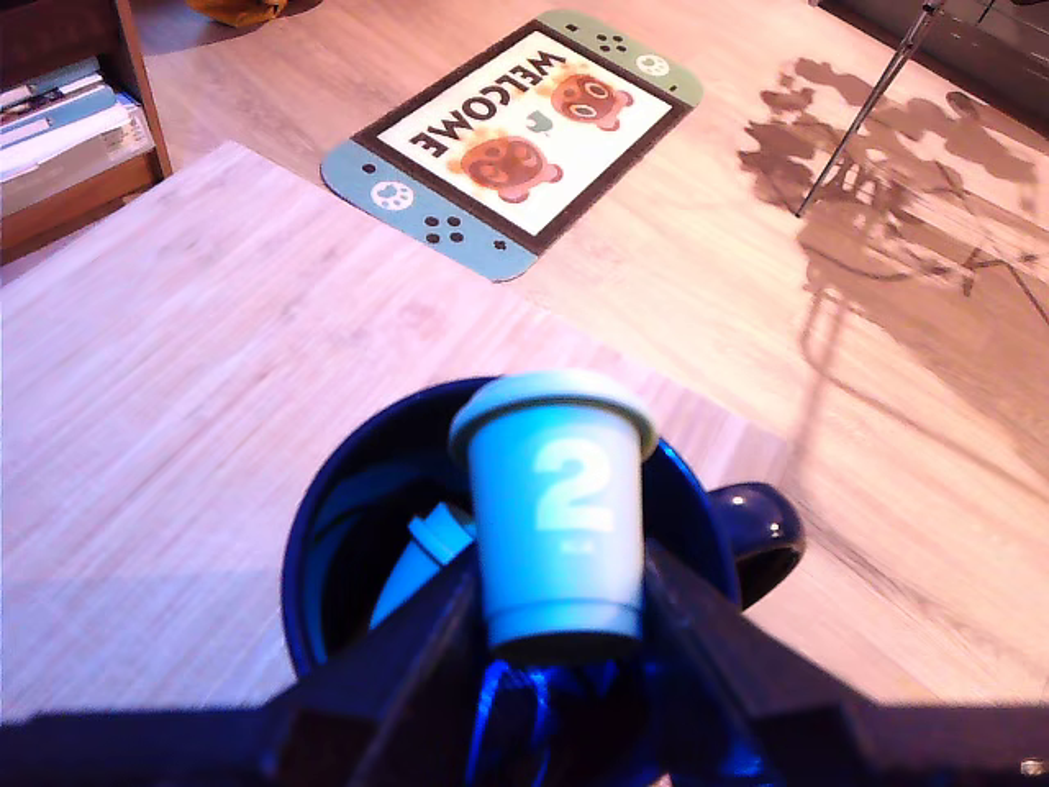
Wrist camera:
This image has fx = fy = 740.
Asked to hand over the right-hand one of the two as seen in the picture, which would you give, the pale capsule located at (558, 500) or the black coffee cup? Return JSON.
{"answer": "the pale capsule"}
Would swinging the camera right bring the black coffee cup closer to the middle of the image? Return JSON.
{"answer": "no"}
